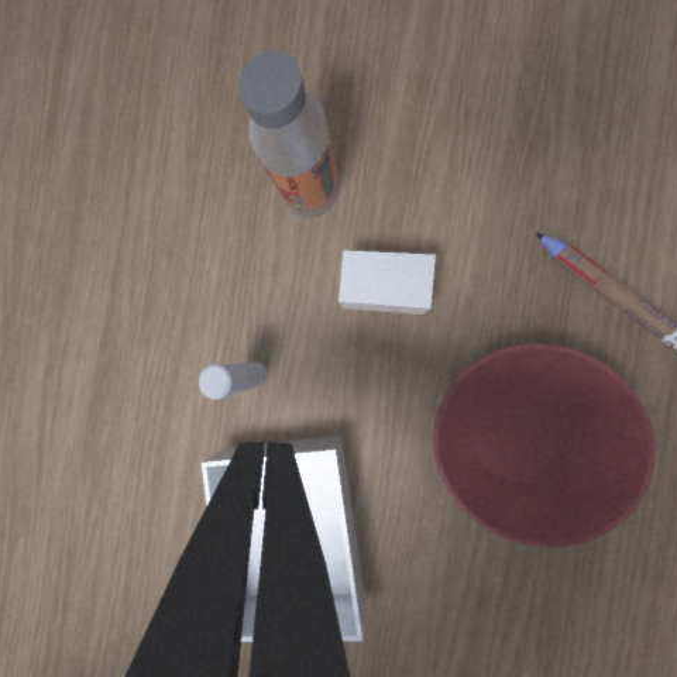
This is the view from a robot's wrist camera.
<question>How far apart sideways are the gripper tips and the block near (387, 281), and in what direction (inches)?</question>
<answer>right by 2.7 inches</answer>
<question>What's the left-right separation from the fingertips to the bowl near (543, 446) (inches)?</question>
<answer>right by 6.9 inches</answer>
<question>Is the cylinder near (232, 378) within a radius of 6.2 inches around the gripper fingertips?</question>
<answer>yes</answer>
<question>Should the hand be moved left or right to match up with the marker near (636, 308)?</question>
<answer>right</answer>
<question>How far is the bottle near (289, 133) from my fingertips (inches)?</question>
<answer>6.1 inches</answer>
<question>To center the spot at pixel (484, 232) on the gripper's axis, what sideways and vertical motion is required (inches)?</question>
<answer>right by 5.6 inches / up by 1.4 inches</answer>
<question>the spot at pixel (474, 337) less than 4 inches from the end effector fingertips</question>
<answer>no</answer>
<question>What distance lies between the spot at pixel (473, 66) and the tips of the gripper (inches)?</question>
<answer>12.2 inches</answer>
